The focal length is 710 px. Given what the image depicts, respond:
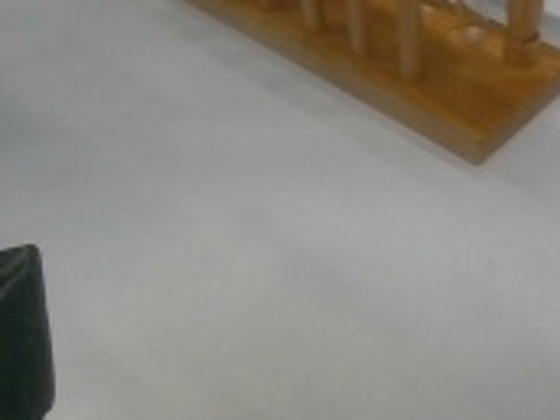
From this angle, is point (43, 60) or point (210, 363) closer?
point (210, 363)

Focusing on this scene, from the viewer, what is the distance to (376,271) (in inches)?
10.18

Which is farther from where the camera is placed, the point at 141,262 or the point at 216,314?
the point at 141,262

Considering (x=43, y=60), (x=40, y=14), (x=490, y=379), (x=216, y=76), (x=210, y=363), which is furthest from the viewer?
(x=40, y=14)

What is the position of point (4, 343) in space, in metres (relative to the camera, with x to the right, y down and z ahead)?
(-0.029, 0.014, 0.077)

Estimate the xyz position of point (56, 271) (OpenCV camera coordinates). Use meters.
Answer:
(-0.087, 0.025, 0.282)

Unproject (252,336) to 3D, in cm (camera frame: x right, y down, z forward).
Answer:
(-0.9, 4.5, 24.8)

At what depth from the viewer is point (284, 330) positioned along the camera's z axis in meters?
0.248

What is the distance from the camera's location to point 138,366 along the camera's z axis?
248 mm

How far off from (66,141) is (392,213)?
15.7cm

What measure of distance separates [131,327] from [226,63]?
0.152 metres

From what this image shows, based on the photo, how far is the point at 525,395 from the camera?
0.218 metres

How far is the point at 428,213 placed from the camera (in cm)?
27.3

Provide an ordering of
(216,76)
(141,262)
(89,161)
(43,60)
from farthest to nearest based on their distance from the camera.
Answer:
(43,60)
(216,76)
(89,161)
(141,262)

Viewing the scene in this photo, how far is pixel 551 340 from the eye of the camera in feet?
0.750

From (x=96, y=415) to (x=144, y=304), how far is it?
0.147 feet

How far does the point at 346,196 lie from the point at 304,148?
3.5 centimetres

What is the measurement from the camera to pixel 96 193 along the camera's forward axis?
0.308m

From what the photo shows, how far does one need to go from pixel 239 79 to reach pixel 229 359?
15.2cm

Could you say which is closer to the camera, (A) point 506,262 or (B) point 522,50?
(A) point 506,262

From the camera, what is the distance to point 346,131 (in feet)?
1.016

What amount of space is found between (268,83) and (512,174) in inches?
4.90

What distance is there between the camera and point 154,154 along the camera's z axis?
0.319 metres
